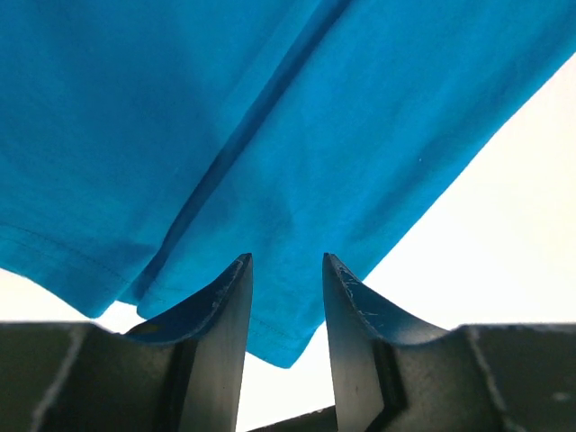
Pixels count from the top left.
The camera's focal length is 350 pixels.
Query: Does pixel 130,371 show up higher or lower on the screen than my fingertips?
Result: lower
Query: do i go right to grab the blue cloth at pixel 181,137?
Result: nope
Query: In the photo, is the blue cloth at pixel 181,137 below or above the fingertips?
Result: above
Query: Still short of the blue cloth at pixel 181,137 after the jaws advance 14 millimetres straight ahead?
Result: yep
